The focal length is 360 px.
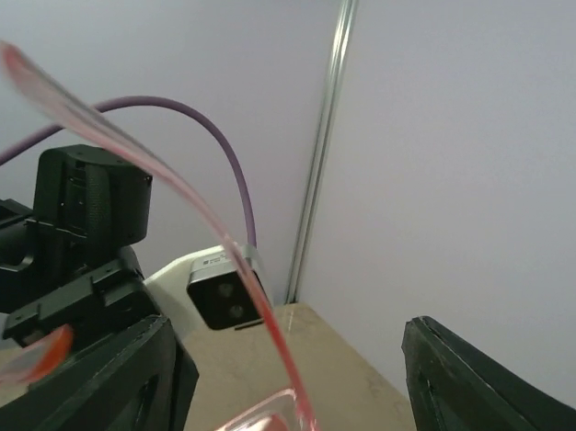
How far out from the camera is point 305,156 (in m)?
0.895

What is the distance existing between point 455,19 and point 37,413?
718 mm

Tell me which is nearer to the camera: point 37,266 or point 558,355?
point 37,266

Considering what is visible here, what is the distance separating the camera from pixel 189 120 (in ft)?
2.376

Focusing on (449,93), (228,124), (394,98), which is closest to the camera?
(449,93)

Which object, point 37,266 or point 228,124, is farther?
point 228,124

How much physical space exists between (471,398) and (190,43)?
74.3 centimetres

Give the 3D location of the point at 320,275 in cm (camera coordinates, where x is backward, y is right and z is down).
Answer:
(-92.7, 8.3, 15.3)

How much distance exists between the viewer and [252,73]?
75.6cm

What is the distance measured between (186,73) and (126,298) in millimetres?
611

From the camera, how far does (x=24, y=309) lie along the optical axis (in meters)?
0.178

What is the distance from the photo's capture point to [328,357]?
0.778 metres

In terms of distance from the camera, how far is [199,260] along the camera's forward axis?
0.214 meters

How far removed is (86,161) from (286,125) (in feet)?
2.144

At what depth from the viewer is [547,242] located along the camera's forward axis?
1.594 ft

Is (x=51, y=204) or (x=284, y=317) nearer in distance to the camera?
(x=51, y=204)

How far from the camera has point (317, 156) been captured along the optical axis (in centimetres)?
89.6

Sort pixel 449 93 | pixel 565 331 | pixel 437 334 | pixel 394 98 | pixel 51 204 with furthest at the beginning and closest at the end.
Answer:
pixel 394 98 > pixel 449 93 > pixel 565 331 > pixel 51 204 > pixel 437 334

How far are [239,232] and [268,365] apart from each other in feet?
1.015

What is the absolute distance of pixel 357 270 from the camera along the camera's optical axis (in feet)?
2.662

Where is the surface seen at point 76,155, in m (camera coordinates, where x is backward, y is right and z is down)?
(-0.229, -0.136, -0.039)

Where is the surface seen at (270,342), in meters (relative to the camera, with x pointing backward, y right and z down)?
(-0.794, -0.040, 0.279)

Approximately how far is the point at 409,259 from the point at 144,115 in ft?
1.882
